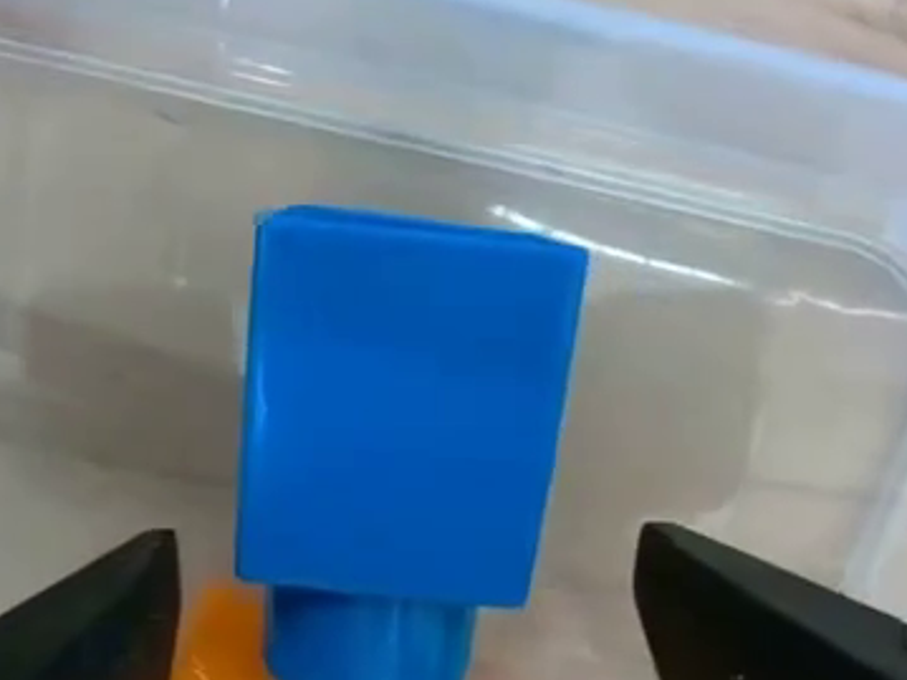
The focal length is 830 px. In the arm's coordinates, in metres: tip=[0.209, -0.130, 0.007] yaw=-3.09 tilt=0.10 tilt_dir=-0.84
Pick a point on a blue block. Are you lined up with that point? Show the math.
Blue block: at (413, 332)
Where the gripper would land: (430, 575)
Error right in the picture ≈ -0.003 m
Error up in the picture ≈ 0.034 m
Picture right, in the arm's axes = (cos(yaw), sin(yaw)) = (cos(-3.09), sin(-3.09)) = (-0.999, -0.052)
Picture up, in the arm's axes = (-sin(yaw), cos(yaw)) = (0.052, -0.999)
Move = error right × picture right + error up × picture up = -0.003 × (-0.999, -0.052) + 0.034 × (0.052, -0.999) = (0.005, -0.034) m
Goal = tip + move = (0.209, -0.130) + (0.005, -0.034) = (0.214, -0.164) m
Length of the move = √(0.005² + (-0.034)²) = 0.034 m
Lined up (within 0.02 m)? 0.034 ≥ 0.02, so no
